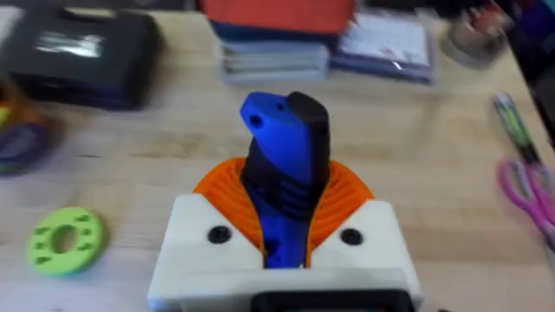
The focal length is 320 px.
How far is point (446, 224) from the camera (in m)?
0.464
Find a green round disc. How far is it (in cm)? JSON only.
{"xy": [55, 263], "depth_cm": 39.8}
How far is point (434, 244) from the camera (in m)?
0.449
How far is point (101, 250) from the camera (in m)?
0.425
